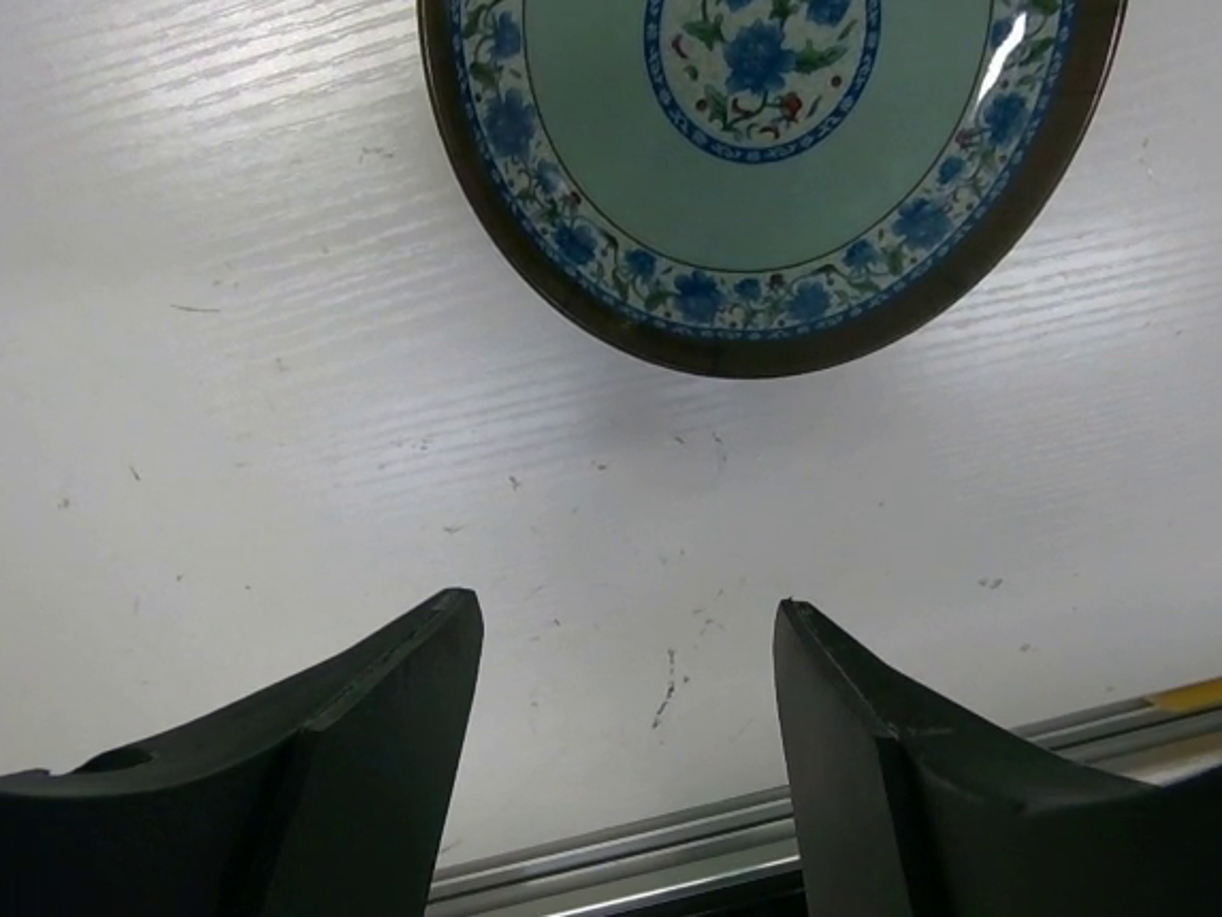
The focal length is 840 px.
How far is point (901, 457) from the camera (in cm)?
26.7
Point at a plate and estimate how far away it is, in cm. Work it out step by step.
Position in the image: (743, 186)
Edges: (463, 188), (1052, 188)
Apparent size = 1052 - 463 = 589 px
Physical size ≈ 13.8 cm
Depth = focal length · physical size / apparent size = 840 · 13.8 / 589 = 19.7 cm
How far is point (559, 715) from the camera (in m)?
0.311
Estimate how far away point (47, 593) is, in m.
0.256
